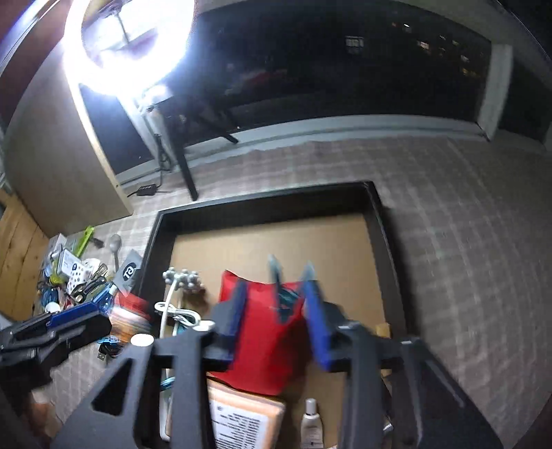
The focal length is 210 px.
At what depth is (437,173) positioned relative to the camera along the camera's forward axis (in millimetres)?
299

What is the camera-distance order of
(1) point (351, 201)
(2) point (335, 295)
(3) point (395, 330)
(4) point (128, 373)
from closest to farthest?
(4) point (128, 373) < (3) point (395, 330) < (2) point (335, 295) < (1) point (351, 201)

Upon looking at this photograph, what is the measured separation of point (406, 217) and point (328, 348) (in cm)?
26.8

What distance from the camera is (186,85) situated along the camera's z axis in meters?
0.278

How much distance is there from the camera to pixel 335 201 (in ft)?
0.896

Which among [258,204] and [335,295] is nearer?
[335,295]

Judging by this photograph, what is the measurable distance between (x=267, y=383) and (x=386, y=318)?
14.0cm

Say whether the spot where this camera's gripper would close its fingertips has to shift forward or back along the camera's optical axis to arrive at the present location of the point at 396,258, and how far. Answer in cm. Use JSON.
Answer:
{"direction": "forward", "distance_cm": 6.2}

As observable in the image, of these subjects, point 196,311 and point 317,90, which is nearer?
point 196,311

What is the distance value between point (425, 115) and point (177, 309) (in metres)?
0.634

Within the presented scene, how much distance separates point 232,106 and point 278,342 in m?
0.422

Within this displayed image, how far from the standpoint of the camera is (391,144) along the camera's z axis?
0.364 meters

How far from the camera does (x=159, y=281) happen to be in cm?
26.3

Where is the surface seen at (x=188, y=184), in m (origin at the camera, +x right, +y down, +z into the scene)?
(-0.157, -0.080, 0.348)

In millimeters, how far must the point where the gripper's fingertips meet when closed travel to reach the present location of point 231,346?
62

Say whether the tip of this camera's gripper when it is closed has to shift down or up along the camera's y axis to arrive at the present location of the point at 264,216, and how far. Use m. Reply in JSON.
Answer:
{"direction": "up", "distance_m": 0.055}

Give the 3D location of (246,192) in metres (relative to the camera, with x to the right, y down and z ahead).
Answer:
(-0.052, -0.063, 0.350)

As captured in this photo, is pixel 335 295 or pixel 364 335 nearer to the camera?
pixel 364 335

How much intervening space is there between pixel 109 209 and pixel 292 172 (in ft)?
1.346

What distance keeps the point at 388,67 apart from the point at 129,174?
2.226 feet

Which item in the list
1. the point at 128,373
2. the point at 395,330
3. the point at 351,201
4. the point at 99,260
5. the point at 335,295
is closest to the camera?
the point at 128,373

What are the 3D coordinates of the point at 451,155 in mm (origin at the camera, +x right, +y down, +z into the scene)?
(373, -158, 319)

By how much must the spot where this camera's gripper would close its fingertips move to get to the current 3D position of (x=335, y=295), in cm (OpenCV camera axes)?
(6.4, 3.6, 9.6)

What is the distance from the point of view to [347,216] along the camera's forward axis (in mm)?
281

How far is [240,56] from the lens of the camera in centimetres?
29.2

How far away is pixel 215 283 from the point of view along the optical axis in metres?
0.262

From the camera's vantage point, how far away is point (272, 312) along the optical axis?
0.602 feet
